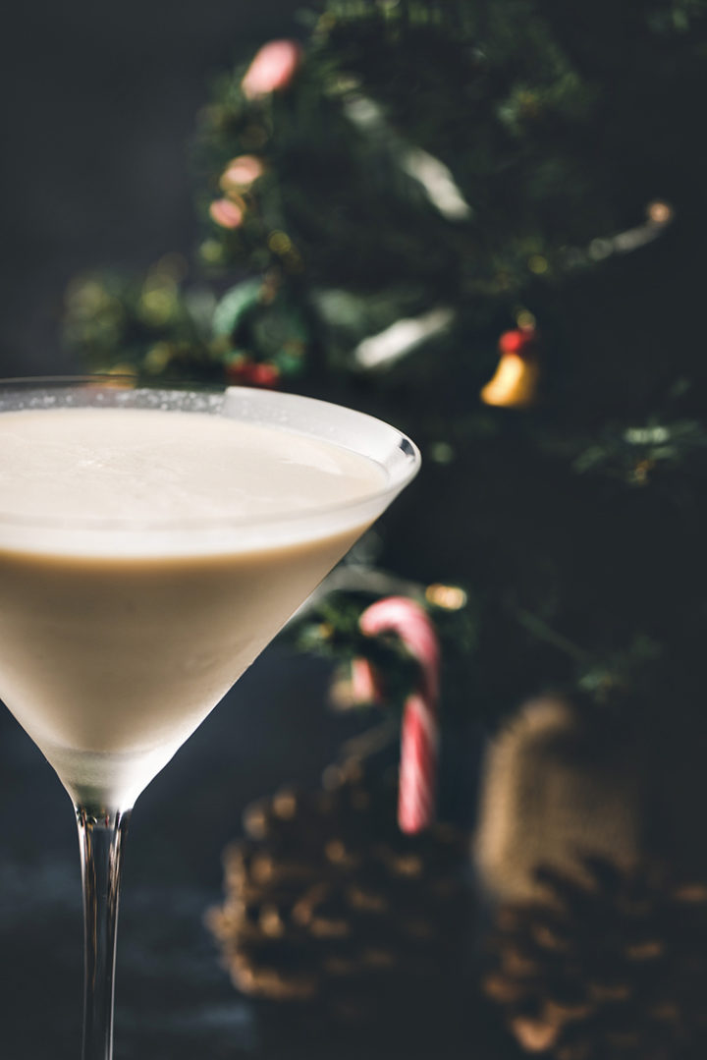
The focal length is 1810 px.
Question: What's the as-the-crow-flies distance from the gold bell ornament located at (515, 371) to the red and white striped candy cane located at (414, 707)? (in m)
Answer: 0.097 meters

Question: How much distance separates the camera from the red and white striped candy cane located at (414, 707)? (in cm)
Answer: 49.4 centimeters

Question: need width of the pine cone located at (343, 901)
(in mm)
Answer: 70 millimeters

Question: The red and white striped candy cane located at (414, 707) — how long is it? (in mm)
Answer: 63 millimeters

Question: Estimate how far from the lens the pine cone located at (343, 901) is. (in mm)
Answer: 516 millimeters

